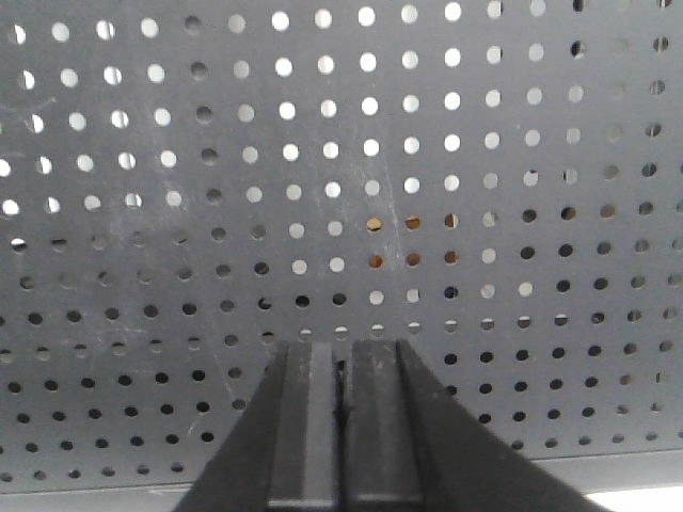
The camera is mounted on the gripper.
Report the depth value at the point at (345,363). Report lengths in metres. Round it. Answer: That's 0.11 metres.
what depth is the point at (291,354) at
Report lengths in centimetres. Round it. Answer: Somewhere near 10 centimetres.
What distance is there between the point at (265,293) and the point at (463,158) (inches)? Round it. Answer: 4 inches
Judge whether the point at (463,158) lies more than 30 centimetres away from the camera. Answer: Nope.
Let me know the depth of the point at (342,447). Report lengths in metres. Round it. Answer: Somewhere near 0.08 metres.
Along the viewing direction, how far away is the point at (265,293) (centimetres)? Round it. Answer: 22 centimetres, roughly.
